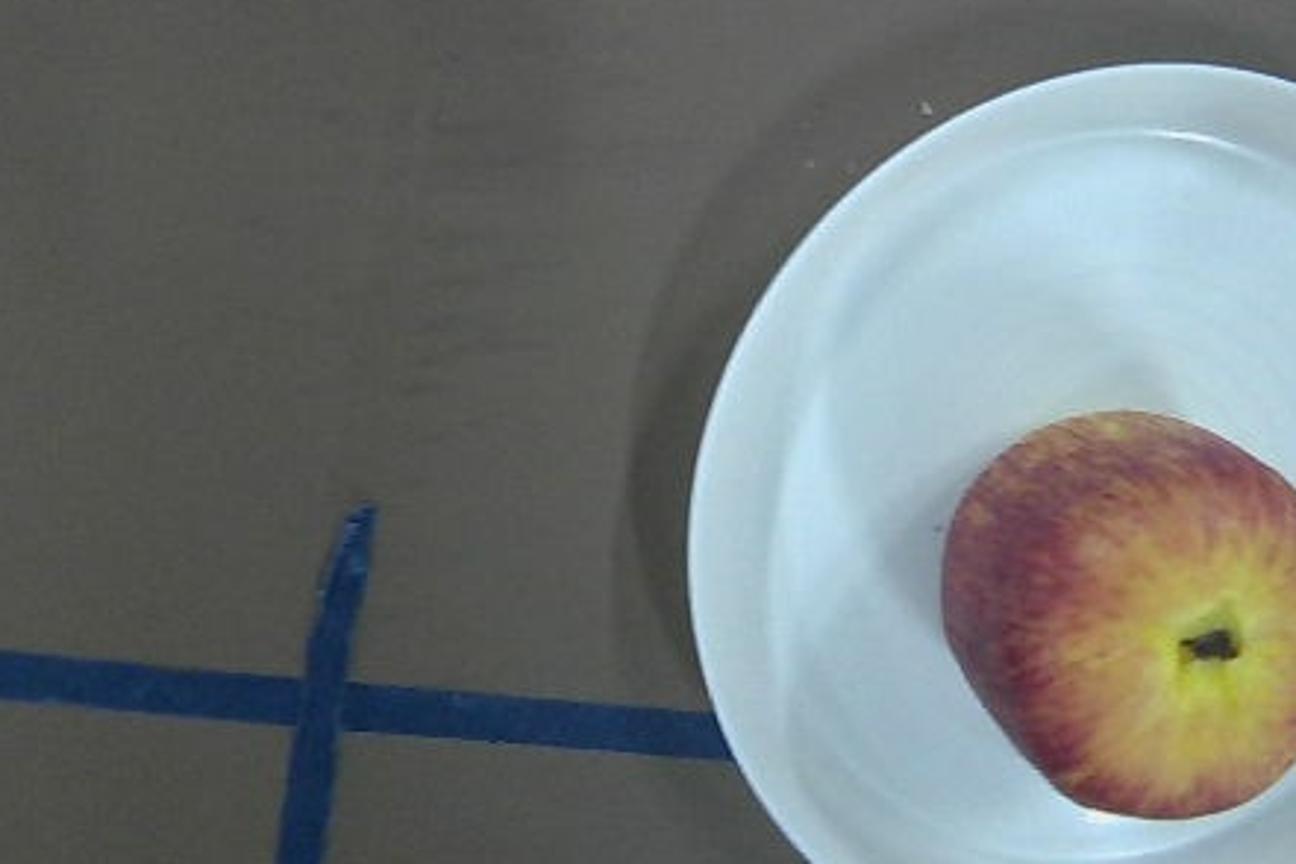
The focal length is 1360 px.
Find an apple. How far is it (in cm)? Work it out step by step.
Position in the image: (1150, 621)
Opposite edges: (996, 458), (1295, 757)
Span in pixels = sqrt((1295 - 996)**2 + (757 - 458)**2) = 423 px
Actual span ~ 7.1 cm
Distance = focal length * actual span / span in pixels = 1360 * 7.1 / 423 = 22.8 cm
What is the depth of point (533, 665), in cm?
27.3
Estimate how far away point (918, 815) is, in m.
0.270
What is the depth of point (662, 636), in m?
0.276
